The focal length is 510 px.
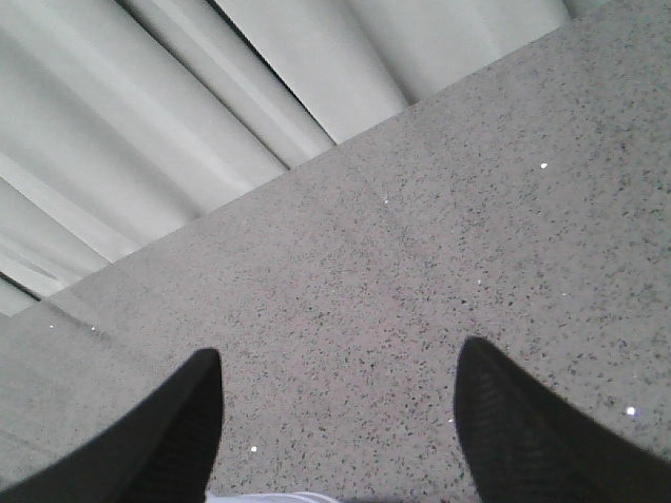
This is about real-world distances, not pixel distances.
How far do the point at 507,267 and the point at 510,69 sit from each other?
232 millimetres

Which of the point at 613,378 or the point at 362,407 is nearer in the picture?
the point at 613,378

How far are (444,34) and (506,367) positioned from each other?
0.46 meters

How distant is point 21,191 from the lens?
72.0 cm

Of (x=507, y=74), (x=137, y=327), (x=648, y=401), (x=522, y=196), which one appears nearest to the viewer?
(x=648, y=401)

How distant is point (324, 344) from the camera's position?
38.5 cm

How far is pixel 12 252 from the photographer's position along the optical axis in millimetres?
855

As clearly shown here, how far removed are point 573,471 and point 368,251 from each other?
0.36m

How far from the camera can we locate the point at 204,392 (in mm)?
97

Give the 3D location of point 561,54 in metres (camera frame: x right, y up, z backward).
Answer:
(0.189, 0.165, -0.431)

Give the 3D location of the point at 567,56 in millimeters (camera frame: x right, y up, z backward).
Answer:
(191, 161, -424)

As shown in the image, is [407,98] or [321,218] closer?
[321,218]

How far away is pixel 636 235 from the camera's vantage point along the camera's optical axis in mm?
281

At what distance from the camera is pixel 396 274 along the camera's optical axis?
0.38 metres

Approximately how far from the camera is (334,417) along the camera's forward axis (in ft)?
1.09

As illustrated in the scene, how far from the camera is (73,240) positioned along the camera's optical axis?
79.5 centimetres

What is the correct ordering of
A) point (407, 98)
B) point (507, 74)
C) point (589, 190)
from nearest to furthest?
point (589, 190)
point (507, 74)
point (407, 98)

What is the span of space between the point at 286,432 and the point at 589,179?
0.26 metres

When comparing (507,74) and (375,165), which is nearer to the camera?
(507,74)

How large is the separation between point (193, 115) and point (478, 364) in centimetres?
55.7

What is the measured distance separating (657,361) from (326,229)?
0.995 feet

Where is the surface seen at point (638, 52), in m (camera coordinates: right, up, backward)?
(0.221, 0.145, -0.374)

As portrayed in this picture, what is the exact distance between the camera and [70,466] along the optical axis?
72 mm
